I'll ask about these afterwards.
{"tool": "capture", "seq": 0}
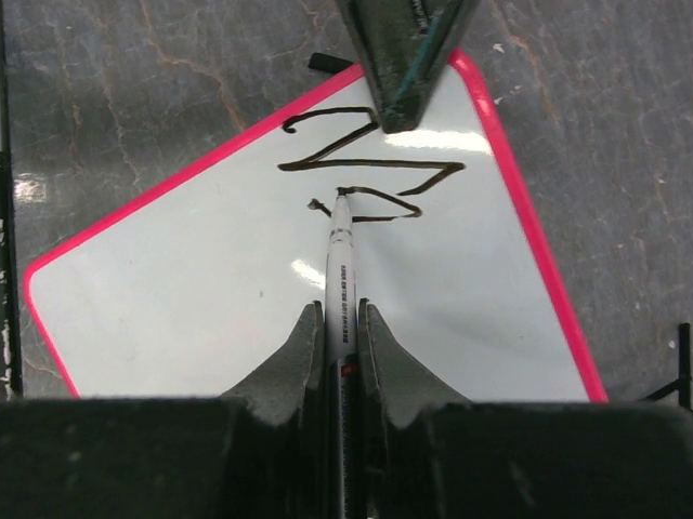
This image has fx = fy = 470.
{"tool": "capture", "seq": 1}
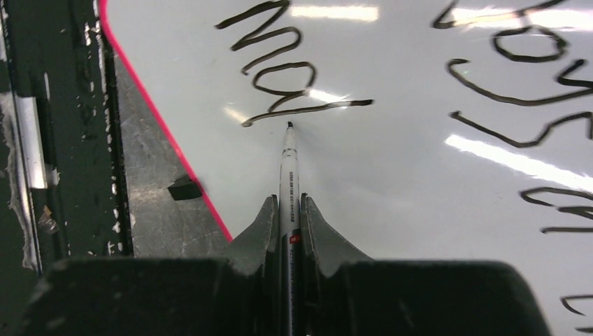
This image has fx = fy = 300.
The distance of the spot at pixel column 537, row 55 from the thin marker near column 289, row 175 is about 5.0 in.
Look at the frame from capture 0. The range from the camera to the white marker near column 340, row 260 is 6.2 in.
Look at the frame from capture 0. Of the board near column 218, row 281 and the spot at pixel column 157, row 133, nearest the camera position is the board near column 218, row 281.
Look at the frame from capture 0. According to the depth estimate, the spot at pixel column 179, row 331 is 9.6 in from the camera.
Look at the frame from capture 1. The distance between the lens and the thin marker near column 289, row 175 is 6.1 in.
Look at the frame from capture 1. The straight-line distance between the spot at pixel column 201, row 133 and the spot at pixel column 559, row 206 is 8.7 in.
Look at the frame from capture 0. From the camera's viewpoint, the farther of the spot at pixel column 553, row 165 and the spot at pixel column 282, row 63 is the spot at pixel column 553, row 165.
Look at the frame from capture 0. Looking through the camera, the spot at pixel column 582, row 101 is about 16.8 in away.
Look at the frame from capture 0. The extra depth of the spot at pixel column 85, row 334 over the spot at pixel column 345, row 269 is 4.6 in.
